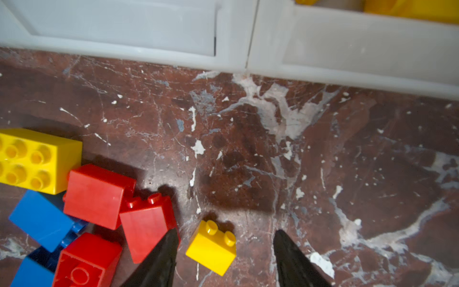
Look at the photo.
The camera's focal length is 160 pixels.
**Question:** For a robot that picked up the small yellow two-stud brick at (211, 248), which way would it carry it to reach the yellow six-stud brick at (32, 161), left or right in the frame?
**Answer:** left

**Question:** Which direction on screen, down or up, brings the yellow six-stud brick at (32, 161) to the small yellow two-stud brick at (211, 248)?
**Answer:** down

